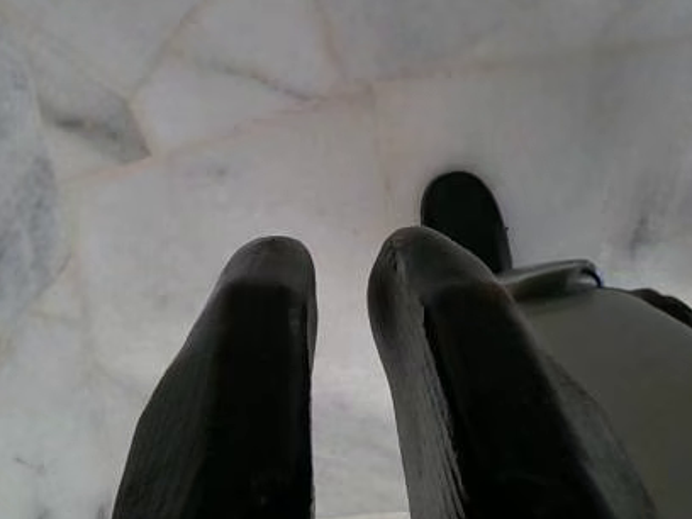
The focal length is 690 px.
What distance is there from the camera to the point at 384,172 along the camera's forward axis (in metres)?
0.657

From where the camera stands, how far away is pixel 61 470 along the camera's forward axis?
0.761 meters

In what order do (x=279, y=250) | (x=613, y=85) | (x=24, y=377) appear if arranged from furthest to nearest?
(x=24, y=377) > (x=613, y=85) > (x=279, y=250)

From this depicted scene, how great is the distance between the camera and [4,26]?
2.206 ft

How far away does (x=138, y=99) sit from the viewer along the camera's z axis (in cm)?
67.1

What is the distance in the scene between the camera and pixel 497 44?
0.628 meters

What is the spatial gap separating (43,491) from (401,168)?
1.751 feet

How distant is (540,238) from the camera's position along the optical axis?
2.143ft

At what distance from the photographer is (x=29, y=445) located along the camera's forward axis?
0.759 metres

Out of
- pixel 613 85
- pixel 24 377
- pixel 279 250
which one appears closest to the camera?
pixel 279 250

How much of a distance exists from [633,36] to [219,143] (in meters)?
0.391

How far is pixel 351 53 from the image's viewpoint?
0.641 meters

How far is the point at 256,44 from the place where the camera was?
0.648m

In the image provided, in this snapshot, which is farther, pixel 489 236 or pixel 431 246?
pixel 489 236

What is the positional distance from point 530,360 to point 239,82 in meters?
0.626

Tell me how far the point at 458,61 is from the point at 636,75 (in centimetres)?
15.6

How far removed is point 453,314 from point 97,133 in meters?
0.677

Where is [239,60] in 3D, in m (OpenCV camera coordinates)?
(-0.103, -0.193, 0.653)

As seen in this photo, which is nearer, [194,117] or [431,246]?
[431,246]

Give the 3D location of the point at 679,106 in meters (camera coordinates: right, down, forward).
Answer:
(0.293, -0.136, 0.625)

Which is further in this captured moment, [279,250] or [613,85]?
[613,85]

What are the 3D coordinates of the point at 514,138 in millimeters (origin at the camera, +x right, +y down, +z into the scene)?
(153, -111, 640)

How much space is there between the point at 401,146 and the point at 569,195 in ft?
0.521
